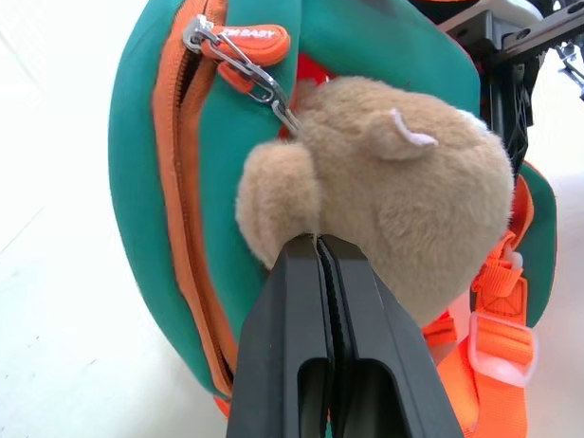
How far does the camera sit from pixel [514, 401], in inches?
7.5 in
If you stretched a string from pixel [185, 267] straight to pixel [183, 41], how long would it be, in inches?
2.6 in
From where this photo was taken, how far away is pixel [185, 267], in inches?
4.6 in
Which is nearest the camera out of pixel [477, 77] and pixel [183, 41]?
pixel [183, 41]
